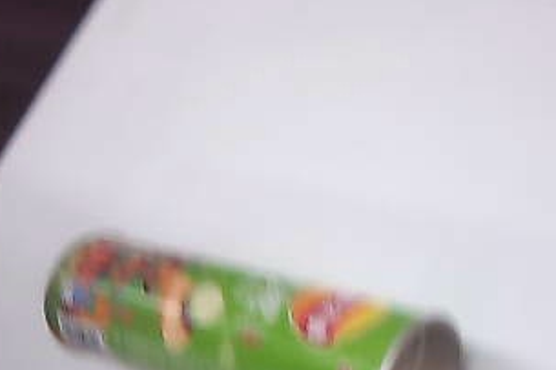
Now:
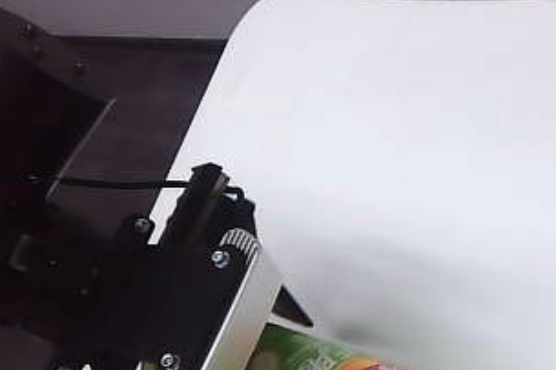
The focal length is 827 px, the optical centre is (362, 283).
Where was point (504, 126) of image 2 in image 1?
[419, 95]
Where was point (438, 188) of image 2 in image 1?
[349, 147]
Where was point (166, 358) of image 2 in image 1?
moved
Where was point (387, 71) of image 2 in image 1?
[300, 25]
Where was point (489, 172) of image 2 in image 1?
[402, 137]
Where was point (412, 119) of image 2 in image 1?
[325, 76]
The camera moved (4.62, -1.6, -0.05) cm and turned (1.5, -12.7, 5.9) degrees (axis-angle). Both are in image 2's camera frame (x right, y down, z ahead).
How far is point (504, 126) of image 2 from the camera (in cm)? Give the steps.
Same point in image 1: (419, 95)
Lens distortion: small
With the camera's turn undone = (419, 95) rotated by (-1.5, 12.7, -5.9) degrees = (588, 96)
Shift in x = 588 - 504 = 84 px
Pixels from centre = 588 - 362 = 226 px
Depth = (focal length * move right - pixels from centre * move ahead) / shift = (827 * 4.62 - 226 * (-0.05)) / 84 = (3820.74 - (-11.3)) / 84 = 3832.04 / 84 = 45.6 cm
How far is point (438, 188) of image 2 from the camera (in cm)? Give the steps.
Same point in image 1: (349, 147)
Lens distortion: small
With the camera's turn undone = (349, 147) rotated by (-1.5, 12.7, -5.9) degrees = (521, 159)
Shift in x = 521 - 438 = 83 px
Pixels from centre = 521 - 362 = 159 px
Depth = (focal length * move right - pixels from centre * move ahead) / shift = (827 * 4.62 - 159 * (-0.05)) / 83 = (3820.74 - (-7.95)) / 83 = 3828.69 / 83 = 46.1 cm
